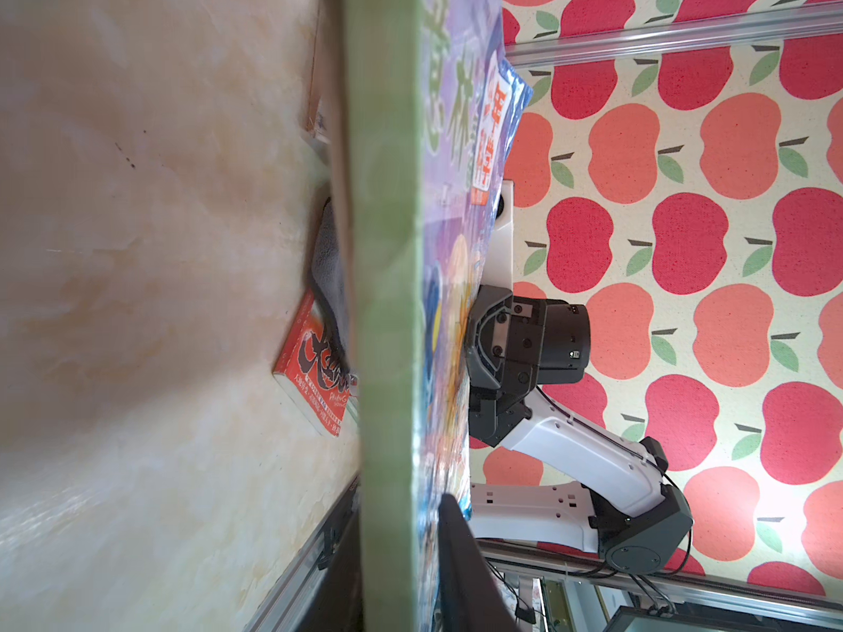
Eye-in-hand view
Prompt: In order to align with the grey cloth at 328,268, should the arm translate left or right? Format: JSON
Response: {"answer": "left"}

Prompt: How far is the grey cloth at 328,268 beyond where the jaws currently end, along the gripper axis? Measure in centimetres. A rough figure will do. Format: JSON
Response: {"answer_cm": 31}

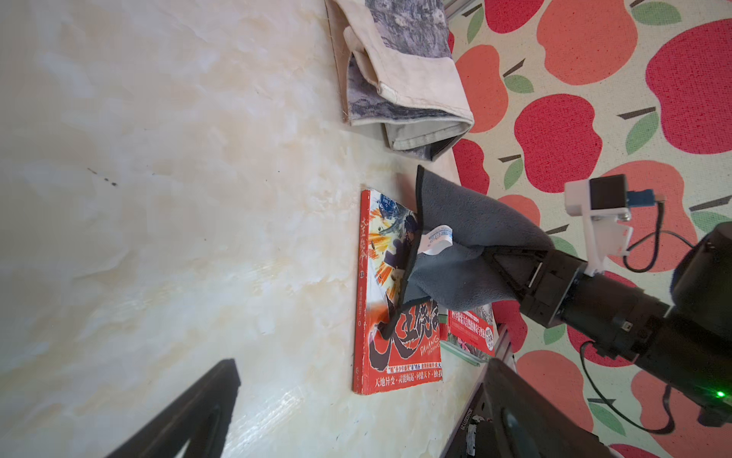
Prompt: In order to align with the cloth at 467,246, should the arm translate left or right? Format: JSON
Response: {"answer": "right"}

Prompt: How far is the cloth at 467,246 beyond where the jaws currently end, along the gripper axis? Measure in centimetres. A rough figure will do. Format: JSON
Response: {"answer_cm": 22}

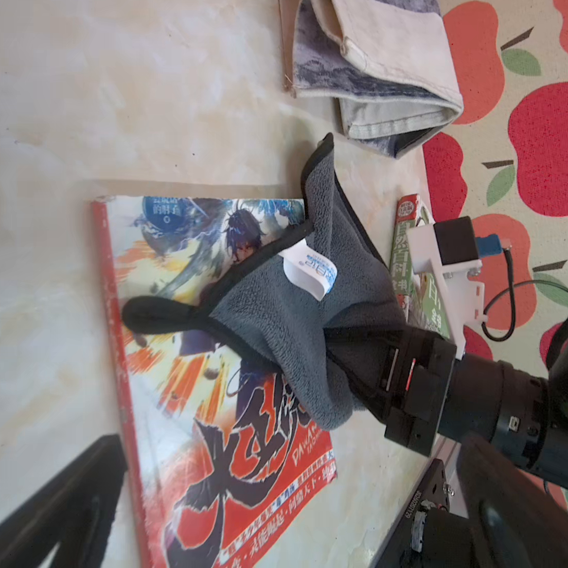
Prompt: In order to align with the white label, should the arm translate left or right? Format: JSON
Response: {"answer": "right"}

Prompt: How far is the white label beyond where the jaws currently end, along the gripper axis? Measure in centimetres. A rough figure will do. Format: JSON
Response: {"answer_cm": 15}

